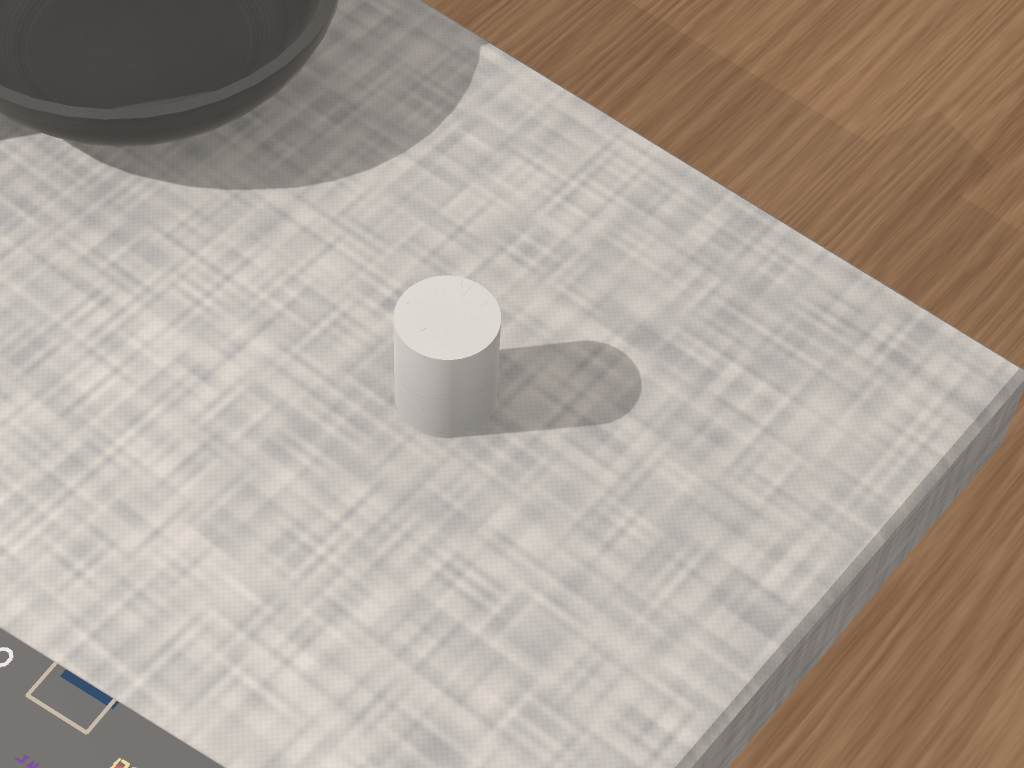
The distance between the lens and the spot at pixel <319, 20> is 0.464 m.
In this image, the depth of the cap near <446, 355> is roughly 0.413 m.
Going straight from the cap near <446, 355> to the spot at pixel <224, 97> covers 0.082 m.
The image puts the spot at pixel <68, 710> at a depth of 0.392 m.
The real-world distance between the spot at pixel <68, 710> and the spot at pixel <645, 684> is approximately 0.109 m.
